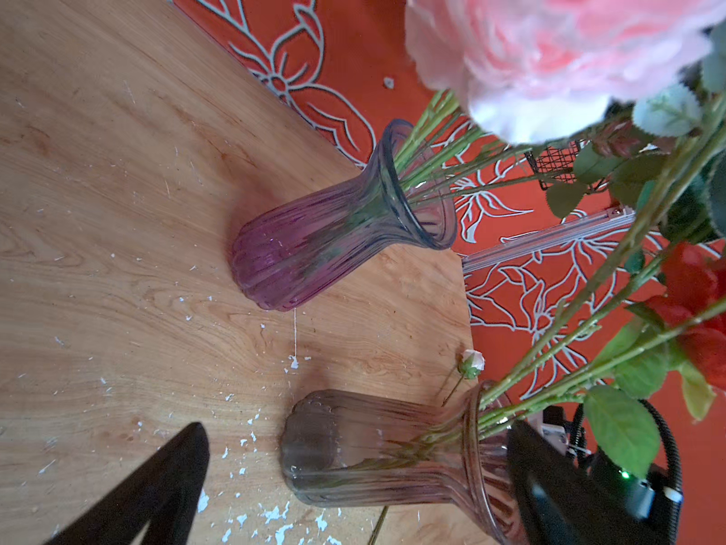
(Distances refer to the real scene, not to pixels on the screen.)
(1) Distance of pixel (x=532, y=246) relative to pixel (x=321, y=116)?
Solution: 63.7 centimetres
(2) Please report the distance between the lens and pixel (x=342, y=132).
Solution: 55.2 centimetres
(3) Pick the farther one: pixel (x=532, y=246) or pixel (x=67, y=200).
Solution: Pixel (x=532, y=246)
